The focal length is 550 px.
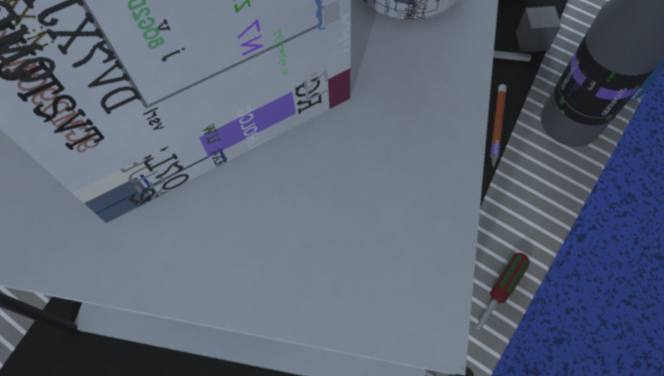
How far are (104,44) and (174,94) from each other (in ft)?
0.16

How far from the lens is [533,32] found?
1.804ft

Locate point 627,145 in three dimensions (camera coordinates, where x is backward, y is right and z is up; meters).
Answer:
(-1.263, 0.685, 0.098)

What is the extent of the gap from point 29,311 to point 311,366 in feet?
0.71

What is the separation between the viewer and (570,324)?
1.10 meters

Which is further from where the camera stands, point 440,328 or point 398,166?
point 398,166

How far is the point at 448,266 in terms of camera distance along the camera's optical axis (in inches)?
11.65

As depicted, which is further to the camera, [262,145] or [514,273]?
[514,273]

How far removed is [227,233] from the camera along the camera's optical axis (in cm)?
30.8

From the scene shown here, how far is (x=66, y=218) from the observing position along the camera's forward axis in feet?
1.03

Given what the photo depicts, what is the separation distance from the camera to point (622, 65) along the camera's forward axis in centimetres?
41.9

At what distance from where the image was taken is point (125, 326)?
18.23 inches

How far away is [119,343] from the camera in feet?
1.52

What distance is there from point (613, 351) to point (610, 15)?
87.6cm

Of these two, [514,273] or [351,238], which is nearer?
[351,238]

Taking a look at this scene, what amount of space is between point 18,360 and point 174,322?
0.13 m

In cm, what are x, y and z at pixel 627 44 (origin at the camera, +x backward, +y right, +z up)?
(-40.3, 21.8, 10.6)
